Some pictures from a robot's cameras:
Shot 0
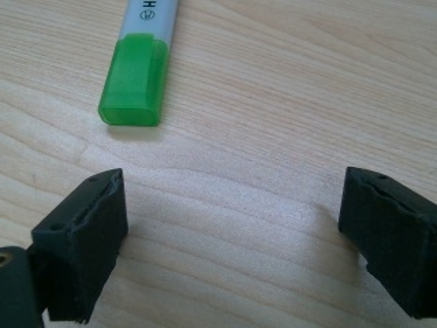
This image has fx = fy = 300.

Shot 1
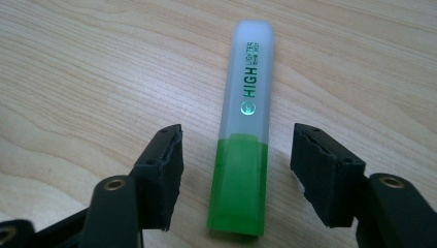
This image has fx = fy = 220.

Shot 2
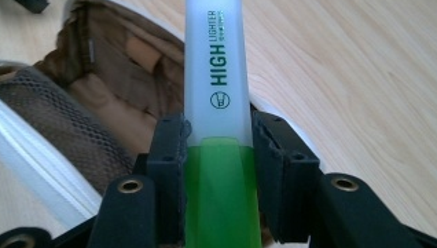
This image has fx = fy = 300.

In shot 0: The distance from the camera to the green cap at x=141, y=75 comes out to 12 centimetres.
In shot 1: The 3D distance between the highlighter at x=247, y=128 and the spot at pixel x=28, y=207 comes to 11 centimetres.
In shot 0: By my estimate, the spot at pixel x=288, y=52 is 15 centimetres from the camera.
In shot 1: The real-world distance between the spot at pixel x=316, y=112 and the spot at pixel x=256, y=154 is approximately 5 centimetres.
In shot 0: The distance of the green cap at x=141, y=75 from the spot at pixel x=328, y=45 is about 10 centimetres.
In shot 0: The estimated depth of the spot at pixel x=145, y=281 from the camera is 10 centimetres.
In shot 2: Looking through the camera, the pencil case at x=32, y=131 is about 15 centimetres away.
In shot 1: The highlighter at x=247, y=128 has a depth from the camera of 11 centimetres.
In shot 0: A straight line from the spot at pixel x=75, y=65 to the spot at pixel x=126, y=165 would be 7 centimetres long.
